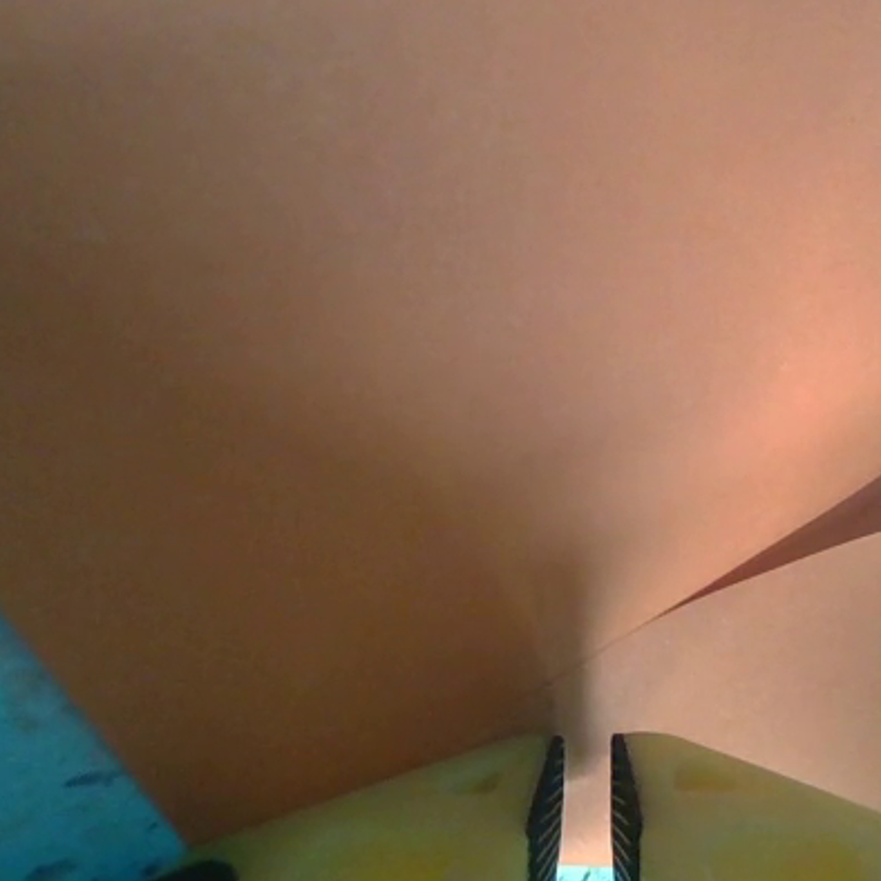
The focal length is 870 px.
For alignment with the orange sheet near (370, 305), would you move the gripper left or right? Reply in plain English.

Relative to my fingers, the orange sheet near (370, 305) is on my left.

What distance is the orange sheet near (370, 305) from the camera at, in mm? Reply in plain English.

By my estimate, the orange sheet near (370, 305) is 56 millimetres from the camera.

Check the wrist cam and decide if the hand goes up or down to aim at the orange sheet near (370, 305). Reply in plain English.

In the wrist camera frame, the gripper points at the orange sheet near (370, 305) by going up.

